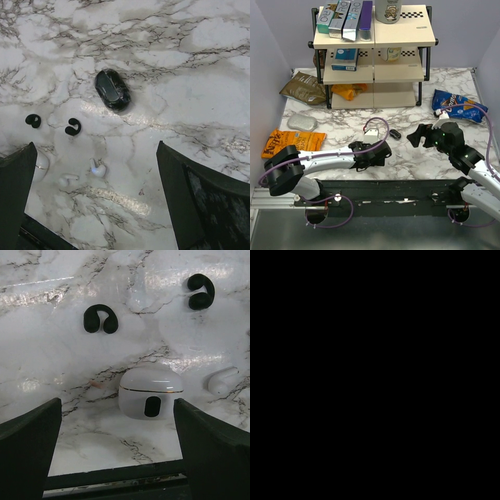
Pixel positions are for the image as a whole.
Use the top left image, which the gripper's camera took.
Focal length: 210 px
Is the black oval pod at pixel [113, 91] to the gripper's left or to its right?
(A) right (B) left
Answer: (A)
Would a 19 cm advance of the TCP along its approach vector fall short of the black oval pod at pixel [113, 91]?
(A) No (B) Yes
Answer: (A)
